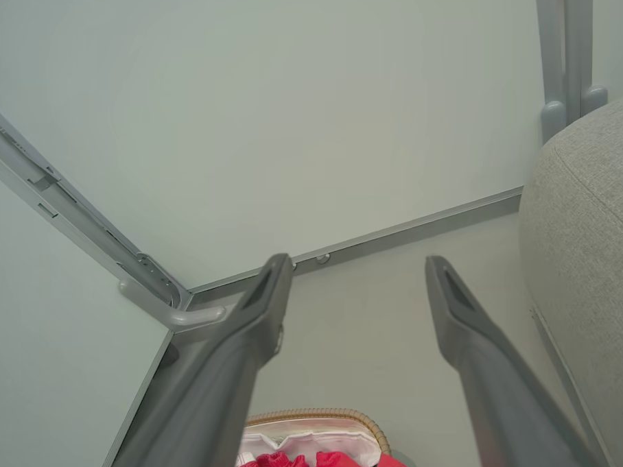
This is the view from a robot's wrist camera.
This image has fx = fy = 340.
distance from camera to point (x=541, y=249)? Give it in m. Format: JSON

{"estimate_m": 0.333}

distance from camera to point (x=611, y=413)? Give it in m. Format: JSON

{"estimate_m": 0.244}

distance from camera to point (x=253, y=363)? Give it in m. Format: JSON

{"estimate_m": 0.081}

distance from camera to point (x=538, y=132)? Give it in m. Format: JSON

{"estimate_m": 0.578}

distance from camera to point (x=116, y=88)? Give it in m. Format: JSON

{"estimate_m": 0.625}

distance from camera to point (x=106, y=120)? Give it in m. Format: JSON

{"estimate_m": 0.668}

